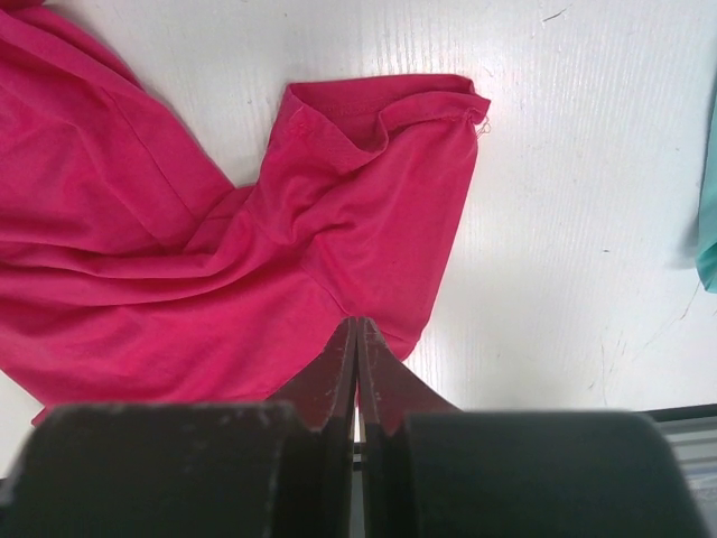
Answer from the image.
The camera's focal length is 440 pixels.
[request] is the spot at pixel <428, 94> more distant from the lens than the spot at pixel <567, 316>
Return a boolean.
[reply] false
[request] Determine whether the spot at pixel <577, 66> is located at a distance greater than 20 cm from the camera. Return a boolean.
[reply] true
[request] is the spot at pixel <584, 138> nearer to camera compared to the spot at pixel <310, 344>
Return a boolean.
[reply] true
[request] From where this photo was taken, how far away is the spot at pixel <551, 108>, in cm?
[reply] 28.2
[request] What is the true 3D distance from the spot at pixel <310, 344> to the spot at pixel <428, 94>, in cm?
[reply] 19.7
